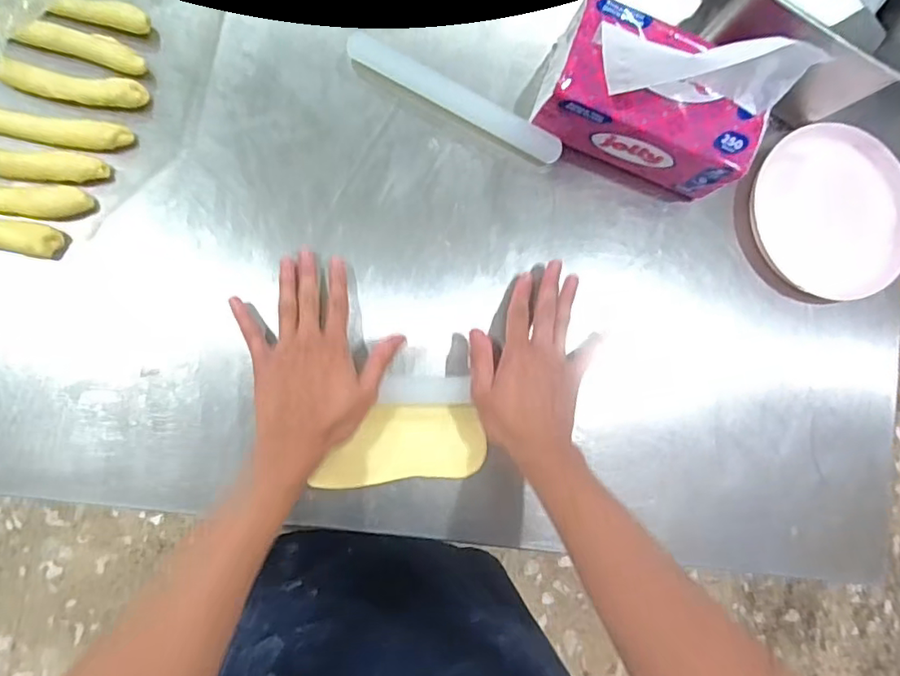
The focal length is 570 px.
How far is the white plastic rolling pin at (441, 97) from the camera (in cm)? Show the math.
Opposite edges: (346, 40), (559, 157)
Real size: about 23.2 cm
Size in the image = sqrt((559 - 346)^2 + (157 - 40)^2) = 243 px
Distance = focal length * real size / size in the image = 570 * 23.2 / 243 = 54.4 cm
